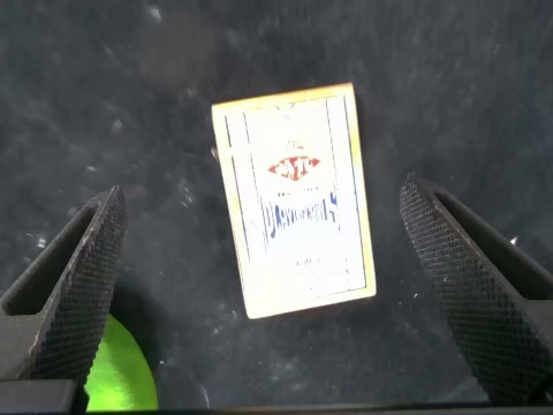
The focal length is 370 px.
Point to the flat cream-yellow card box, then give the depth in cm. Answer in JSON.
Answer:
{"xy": [296, 219], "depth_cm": 16.9}

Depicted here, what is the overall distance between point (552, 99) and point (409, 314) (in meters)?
0.130

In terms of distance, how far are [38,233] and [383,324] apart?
0.179 meters

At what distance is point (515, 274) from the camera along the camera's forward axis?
91 millimetres

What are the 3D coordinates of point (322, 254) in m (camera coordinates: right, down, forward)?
(0.020, 0.021, 0.174)

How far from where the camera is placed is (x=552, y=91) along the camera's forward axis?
202 mm

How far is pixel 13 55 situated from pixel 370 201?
0.179 meters

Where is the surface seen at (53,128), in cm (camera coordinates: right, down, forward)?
(-10.1, -3.6, 15.8)

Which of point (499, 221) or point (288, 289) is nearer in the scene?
point (288, 289)

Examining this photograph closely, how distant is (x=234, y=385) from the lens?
19.4 centimetres

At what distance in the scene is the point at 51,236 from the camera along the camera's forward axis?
165 millimetres

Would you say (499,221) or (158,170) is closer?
(158,170)

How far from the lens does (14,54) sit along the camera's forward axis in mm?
150

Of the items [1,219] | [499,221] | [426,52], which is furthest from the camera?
[499,221]

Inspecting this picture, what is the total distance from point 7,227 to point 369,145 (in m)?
0.177

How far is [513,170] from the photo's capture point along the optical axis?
0.205 meters

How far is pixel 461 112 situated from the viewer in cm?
19.4

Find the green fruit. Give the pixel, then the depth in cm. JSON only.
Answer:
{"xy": [120, 375], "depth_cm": 13.9}

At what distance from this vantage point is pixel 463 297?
0.314 ft
